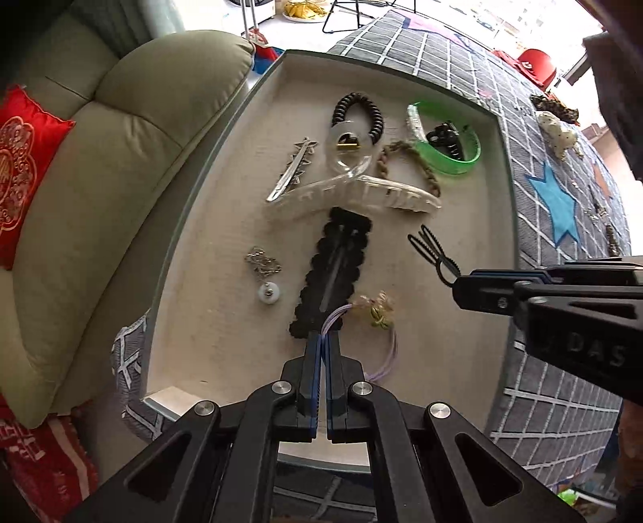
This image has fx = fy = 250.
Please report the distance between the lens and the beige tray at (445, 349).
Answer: 149 mm
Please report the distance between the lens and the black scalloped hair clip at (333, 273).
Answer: 146 mm
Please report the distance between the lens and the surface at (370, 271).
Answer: 154 mm
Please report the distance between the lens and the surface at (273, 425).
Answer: 64 mm
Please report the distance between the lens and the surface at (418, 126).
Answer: 164 mm
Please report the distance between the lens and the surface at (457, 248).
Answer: 162 mm
